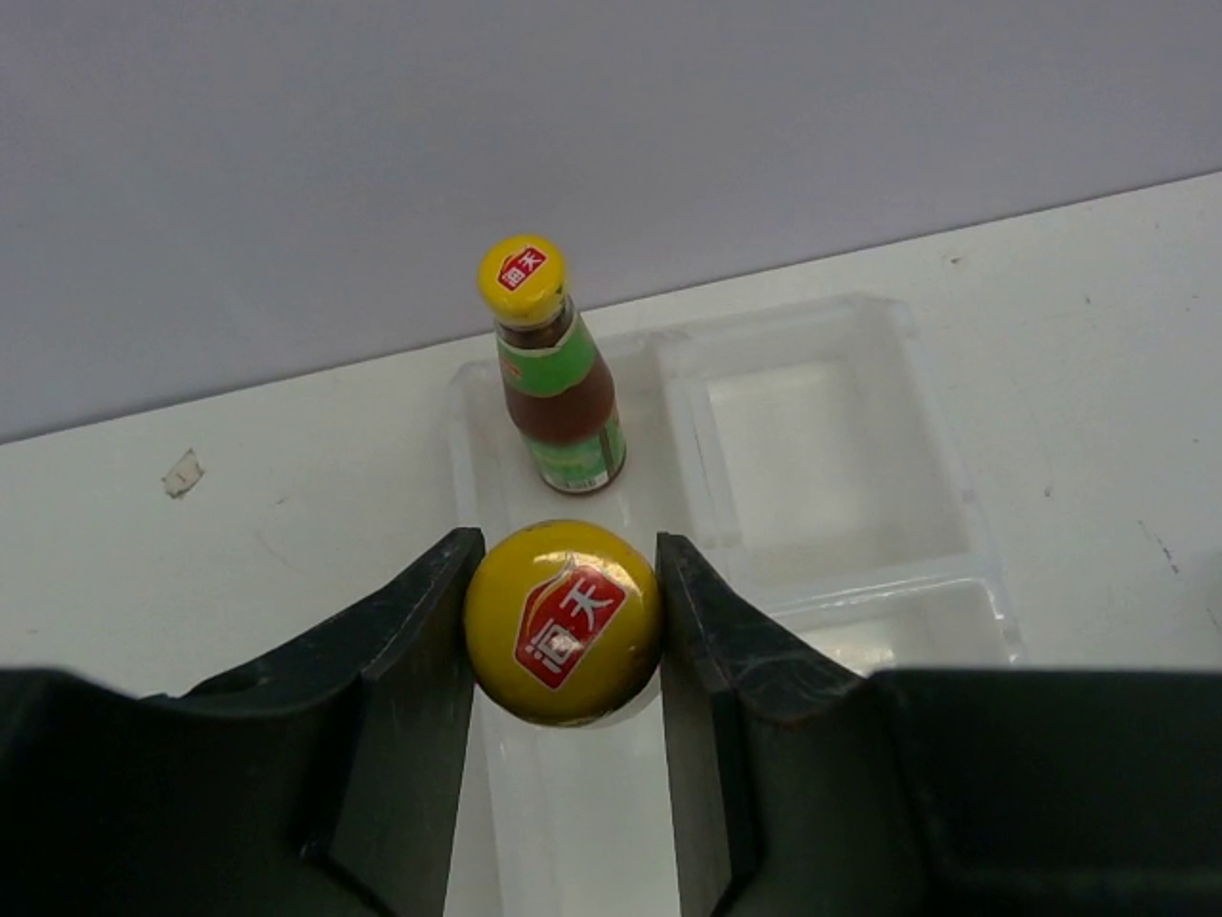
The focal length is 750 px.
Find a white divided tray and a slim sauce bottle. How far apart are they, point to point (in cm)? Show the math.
White divided tray: at (791, 447), depth ≈ 44.2 cm
Slim sauce bottle: at (554, 367), depth ≈ 30.7 cm
Offset in the image plane ≈ 13.5 cm
Depth offset = 44.2 − 30.7 = 13.5 cm
Total distance = √(offset in the image plane² + depth offset²) = √(13.5² + 13.5²) = 19.1 cm
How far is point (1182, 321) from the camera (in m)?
0.449
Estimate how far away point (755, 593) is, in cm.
33.9
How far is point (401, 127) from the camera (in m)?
0.323
